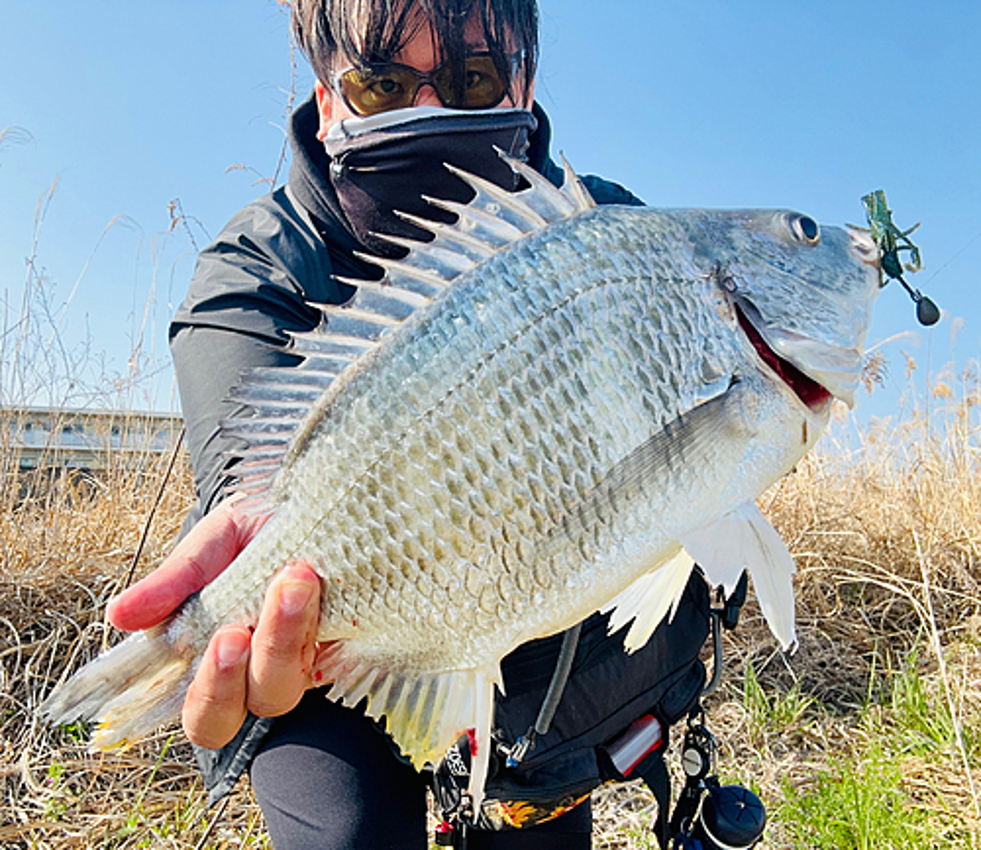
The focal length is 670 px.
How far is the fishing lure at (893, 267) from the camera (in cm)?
34.0
